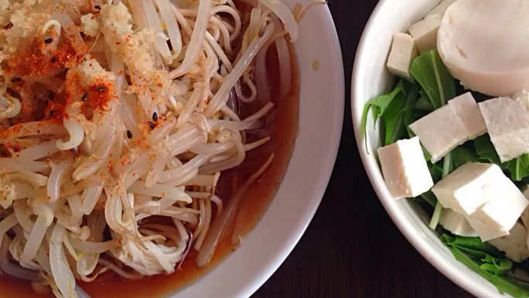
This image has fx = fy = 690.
Q: How wide is the tofu cube @ 482,198 where the fingers would close on it? Give it in meters. Leave out the unit.
A: 0.025
